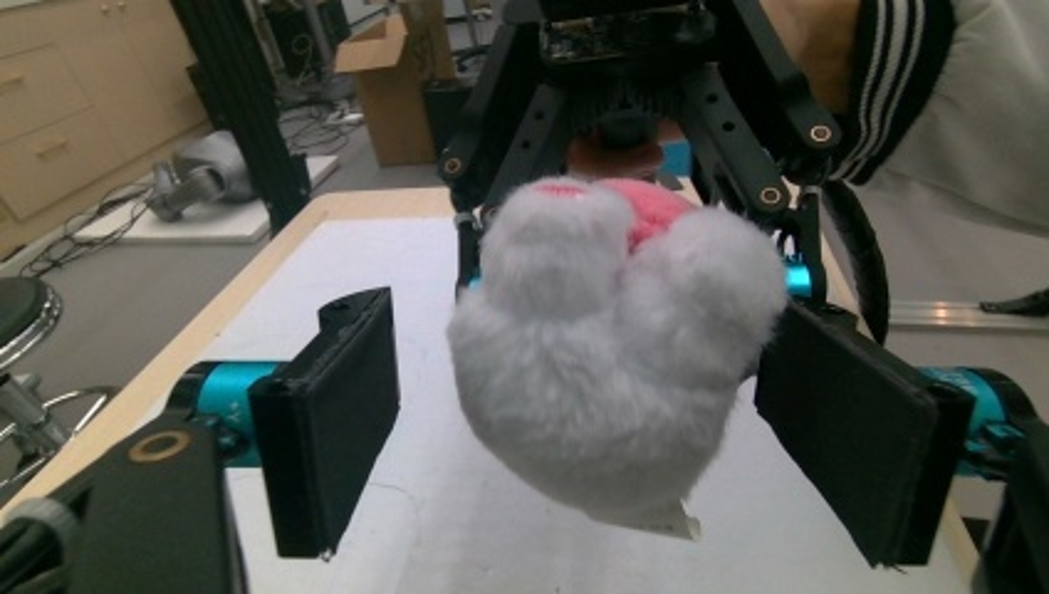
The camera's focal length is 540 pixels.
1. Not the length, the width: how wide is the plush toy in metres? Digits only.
0.039
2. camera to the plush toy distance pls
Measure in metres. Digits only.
0.074
